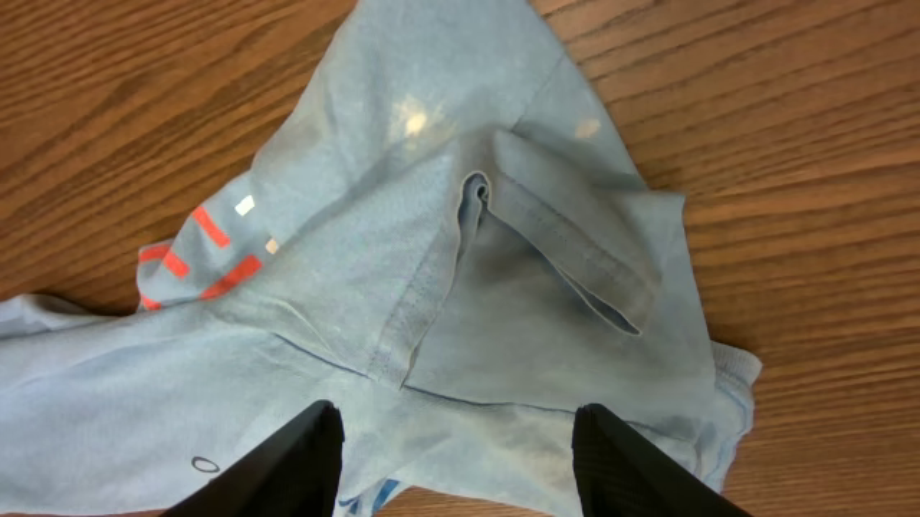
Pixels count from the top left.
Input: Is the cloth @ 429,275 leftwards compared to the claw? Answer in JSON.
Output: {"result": true}
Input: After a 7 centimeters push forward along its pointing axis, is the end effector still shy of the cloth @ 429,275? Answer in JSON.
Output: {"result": true}
